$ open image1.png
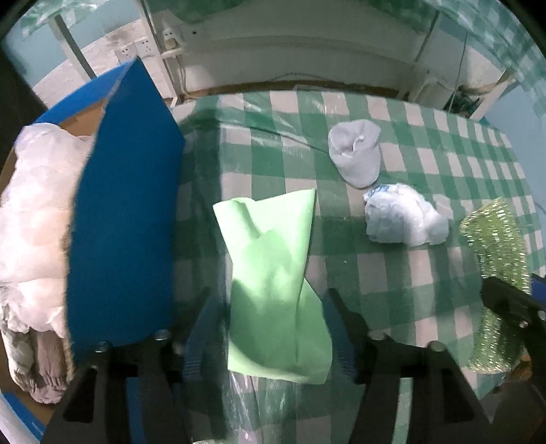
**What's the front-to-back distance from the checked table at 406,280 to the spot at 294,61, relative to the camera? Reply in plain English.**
The depth of the spot at 294,61 minus the depth of the checked table at 406,280 comes out to 44.5 cm.

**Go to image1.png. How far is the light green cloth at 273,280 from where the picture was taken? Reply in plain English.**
The depth of the light green cloth at 273,280 is 14.6 cm.

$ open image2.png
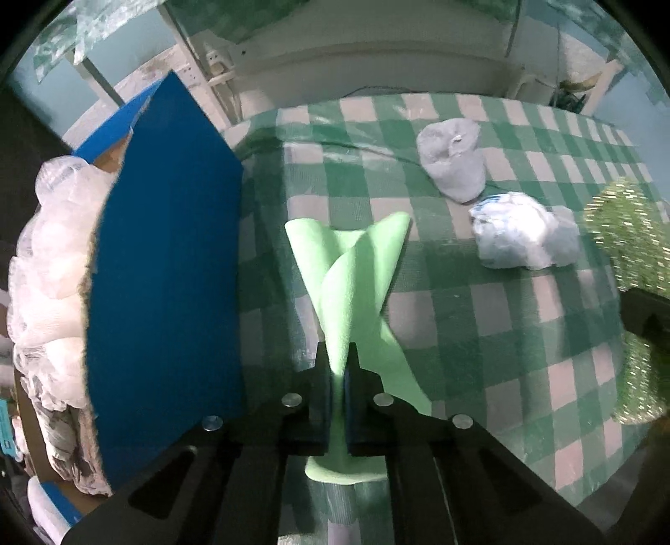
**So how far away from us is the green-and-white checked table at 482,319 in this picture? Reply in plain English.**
The scene depth at the green-and-white checked table at 482,319 is 14.6 cm.

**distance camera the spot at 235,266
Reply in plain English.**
Judging by eye, the spot at 235,266 is 16.5 cm from the camera.

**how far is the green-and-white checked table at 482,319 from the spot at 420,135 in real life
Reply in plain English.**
Taking depth into account, the spot at 420,135 and the green-and-white checked table at 482,319 are 13.3 cm apart.

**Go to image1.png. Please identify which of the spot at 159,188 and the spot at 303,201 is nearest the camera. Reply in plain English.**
Comparing how far the spot at 159,188 and the spot at 303,201 are from the camera, the nearer is the spot at 159,188.

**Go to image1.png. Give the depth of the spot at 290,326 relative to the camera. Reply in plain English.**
The scene depth at the spot at 290,326 is 13.5 cm.

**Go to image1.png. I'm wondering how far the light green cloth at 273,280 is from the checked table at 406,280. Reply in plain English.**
In the real scene, the checked table at 406,280 and the light green cloth at 273,280 are separated by 12.7 cm, point to point.

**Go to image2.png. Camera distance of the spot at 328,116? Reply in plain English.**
Judging by eye, the spot at 328,116 is 18.8 cm from the camera.

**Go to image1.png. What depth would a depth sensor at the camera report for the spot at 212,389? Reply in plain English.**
From where the picture was taken, the spot at 212,389 is about 12.8 cm away.

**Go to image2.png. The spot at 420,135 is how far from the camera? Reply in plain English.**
Seen from the camera, the spot at 420,135 lies at a depth of 15.4 cm.

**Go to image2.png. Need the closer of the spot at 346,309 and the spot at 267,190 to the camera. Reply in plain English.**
Between the spot at 267,190 and the spot at 346,309, the nearer to the camera turns out to be the spot at 346,309.

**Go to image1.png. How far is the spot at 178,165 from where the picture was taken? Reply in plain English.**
The scene depth at the spot at 178,165 is 18.5 cm.

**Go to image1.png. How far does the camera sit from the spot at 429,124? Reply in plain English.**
Along the camera's viewing axis, the spot at 429,124 is 22.3 cm out.

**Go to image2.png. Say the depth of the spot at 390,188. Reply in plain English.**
The image puts the spot at 390,188 at a depth of 17.3 cm.

